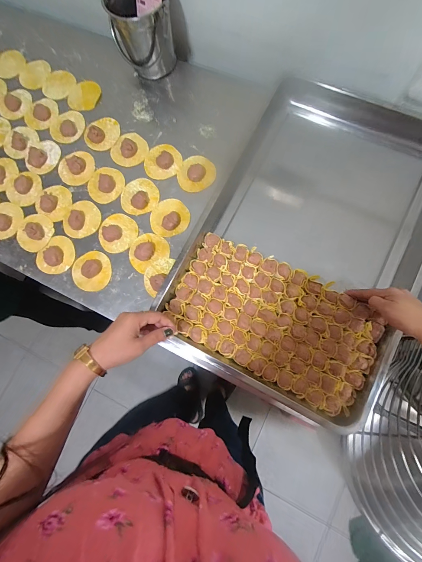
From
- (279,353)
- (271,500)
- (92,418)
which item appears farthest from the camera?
(92,418)

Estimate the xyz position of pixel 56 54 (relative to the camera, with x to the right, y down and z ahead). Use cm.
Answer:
(-37.5, -55.0, 63.4)

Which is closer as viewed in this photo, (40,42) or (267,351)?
(267,351)

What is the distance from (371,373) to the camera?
42.3cm

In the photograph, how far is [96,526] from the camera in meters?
0.168

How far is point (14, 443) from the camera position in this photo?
29.5cm

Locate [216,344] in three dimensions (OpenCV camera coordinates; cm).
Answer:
(0.9, 11.2, 45.7)

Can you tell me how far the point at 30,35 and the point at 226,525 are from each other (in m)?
1.020

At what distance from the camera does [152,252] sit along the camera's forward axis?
1.728 ft

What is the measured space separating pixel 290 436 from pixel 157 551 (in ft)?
3.727

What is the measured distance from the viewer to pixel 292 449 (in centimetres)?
110.3

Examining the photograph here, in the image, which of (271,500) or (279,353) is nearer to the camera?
(279,353)

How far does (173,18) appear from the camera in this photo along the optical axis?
1.787 ft

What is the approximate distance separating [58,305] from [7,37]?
0.906 meters

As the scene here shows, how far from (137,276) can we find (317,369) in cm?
37.2

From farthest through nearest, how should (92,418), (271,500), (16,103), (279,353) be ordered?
(92,418) > (271,500) > (16,103) > (279,353)

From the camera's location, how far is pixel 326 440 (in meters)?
1.101

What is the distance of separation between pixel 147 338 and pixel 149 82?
2.039ft

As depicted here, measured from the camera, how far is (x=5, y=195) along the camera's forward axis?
0.572 meters

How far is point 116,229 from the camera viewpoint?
0.537 m

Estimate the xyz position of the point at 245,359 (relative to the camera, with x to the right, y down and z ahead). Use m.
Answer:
(0.059, 0.135, 0.450)

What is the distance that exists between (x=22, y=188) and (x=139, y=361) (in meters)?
0.823

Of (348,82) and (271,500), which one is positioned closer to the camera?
(348,82)
